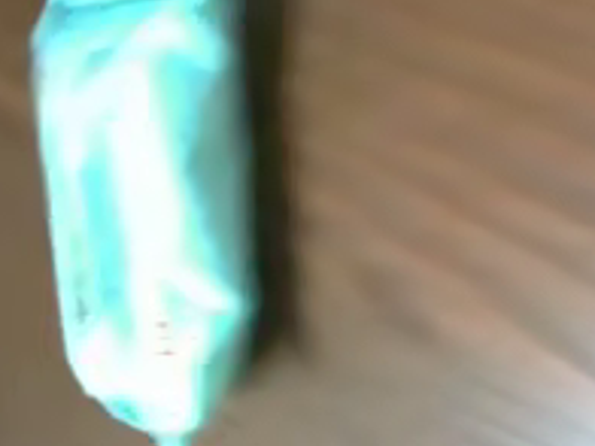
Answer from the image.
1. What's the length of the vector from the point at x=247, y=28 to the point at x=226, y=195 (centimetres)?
5.0
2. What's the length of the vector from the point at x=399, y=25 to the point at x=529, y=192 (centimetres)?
5.0
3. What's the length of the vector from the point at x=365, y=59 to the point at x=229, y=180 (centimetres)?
4.3
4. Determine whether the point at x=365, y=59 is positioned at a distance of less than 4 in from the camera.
No
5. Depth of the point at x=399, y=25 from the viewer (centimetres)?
22.6
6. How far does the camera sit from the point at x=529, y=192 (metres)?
0.207
